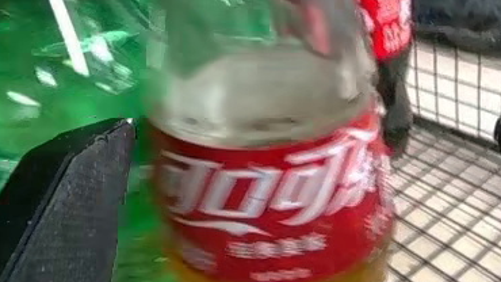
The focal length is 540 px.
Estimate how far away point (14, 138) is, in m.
0.131
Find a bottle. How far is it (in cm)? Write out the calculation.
Position in the image: (274, 197)
Opposite edges: (150, 107), (371, 86)
Span in the image = √((371 - 150)² + (107 - 86)²) = 222 px
Real span ≈ 4.7 cm
Distance = focal length · real span / span in the image = 540 · 4.7 / 222 = 11.4 cm
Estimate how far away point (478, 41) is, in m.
0.424
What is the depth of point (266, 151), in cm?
10.4
